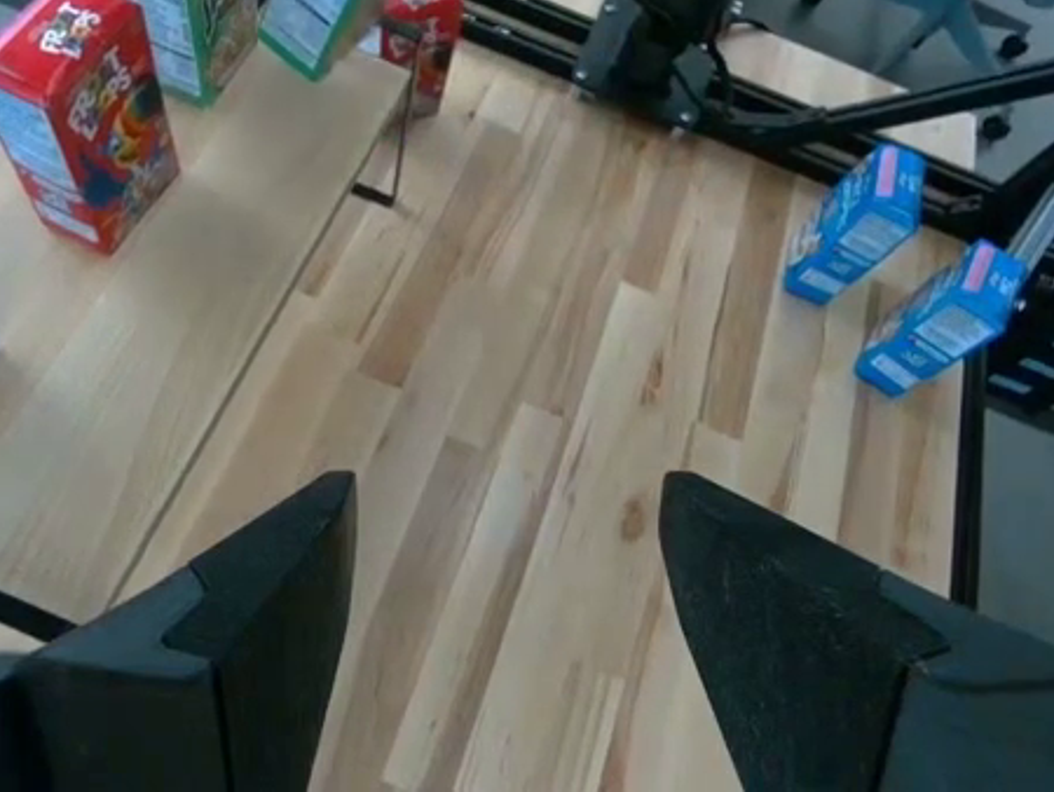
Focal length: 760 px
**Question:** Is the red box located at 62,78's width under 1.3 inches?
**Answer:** no

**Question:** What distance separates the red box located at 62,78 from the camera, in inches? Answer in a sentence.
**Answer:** The distance from the camera to the red box located at 62,78 is 12.7 inches.

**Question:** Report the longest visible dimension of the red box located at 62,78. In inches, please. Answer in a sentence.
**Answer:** In the real world, the longest dimension of the red box located at 62,78 is about 4.7 inches.

